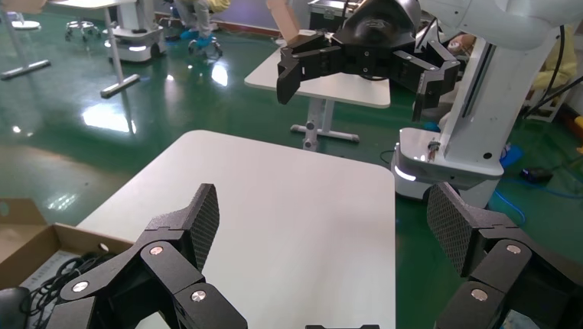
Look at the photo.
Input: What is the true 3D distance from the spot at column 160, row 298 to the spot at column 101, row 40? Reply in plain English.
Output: 4.9 meters or so.
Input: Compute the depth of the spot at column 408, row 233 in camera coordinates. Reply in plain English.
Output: 1.8 meters.
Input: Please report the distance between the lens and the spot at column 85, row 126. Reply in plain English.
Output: It's roughly 2.4 meters from the lens.
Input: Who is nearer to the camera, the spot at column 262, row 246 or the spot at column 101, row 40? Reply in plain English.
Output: The spot at column 262, row 246.
